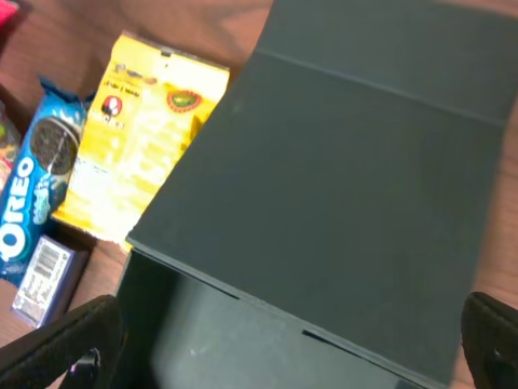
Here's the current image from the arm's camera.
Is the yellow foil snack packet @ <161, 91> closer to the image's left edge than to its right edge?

Yes

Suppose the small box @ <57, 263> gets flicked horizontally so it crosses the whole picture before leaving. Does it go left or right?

Right

